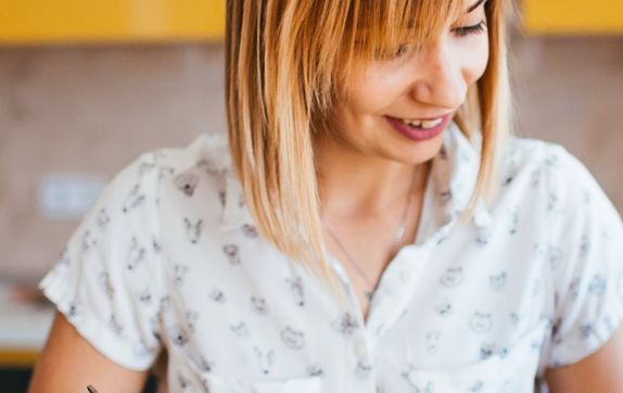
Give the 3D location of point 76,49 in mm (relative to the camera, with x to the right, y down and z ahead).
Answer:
(-533, -333, 2931)

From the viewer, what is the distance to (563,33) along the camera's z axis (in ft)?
7.80

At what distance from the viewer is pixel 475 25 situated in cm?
114

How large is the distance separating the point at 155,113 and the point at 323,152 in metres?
1.63

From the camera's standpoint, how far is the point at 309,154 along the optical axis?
1.20 metres

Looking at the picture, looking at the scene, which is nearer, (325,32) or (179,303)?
(325,32)

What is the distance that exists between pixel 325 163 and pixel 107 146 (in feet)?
5.48

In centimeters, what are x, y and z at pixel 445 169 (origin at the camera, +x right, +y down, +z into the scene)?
(14, -3, 132)

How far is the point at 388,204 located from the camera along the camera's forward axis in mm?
1337

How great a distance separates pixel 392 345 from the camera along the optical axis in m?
1.27

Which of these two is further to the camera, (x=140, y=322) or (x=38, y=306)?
(x=38, y=306)

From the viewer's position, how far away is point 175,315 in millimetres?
1318

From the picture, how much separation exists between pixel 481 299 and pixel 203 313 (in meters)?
0.29

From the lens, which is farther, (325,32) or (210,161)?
(210,161)

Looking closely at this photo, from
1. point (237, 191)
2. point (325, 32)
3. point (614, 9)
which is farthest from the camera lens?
point (614, 9)

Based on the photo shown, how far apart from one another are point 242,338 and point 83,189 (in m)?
1.71

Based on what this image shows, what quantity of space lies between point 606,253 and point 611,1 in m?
1.15

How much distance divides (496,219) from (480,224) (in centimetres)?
2

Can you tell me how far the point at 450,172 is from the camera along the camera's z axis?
4.29 ft

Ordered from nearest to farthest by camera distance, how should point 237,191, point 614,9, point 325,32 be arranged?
point 325,32 < point 237,191 < point 614,9

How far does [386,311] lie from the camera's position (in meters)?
1.27

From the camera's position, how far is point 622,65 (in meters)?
2.66

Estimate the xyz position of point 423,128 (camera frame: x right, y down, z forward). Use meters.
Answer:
(0.10, -0.06, 1.14)
